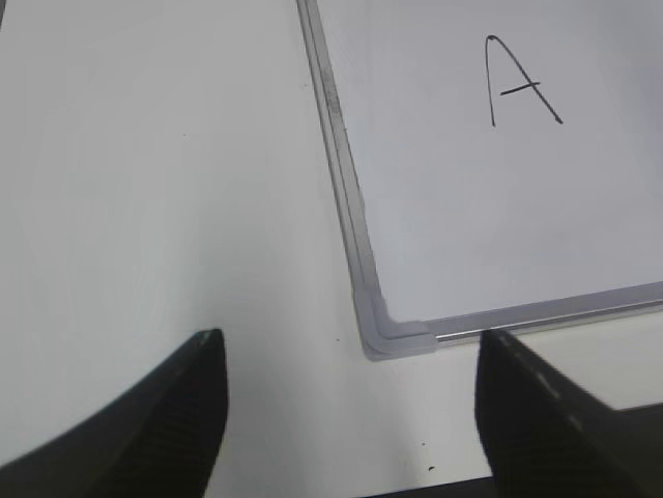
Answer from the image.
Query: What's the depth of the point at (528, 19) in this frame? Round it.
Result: 47cm.
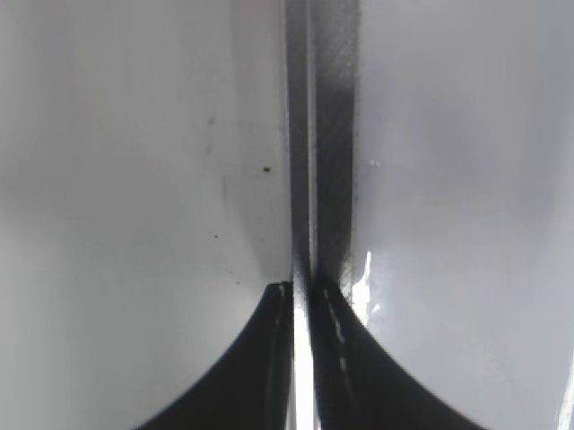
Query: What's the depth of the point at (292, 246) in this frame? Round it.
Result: 11cm.
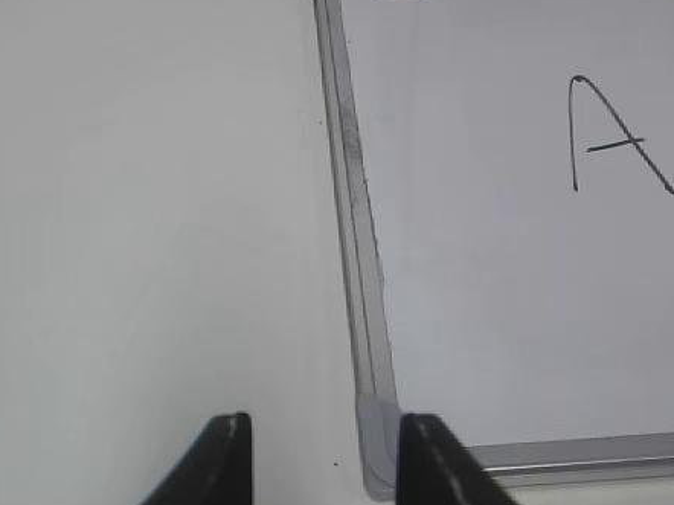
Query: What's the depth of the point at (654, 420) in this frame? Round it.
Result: 35cm.
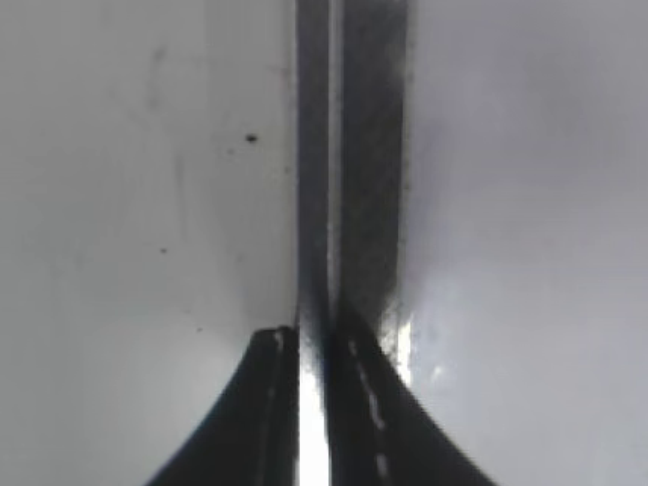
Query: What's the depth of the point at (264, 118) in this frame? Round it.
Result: 11cm.
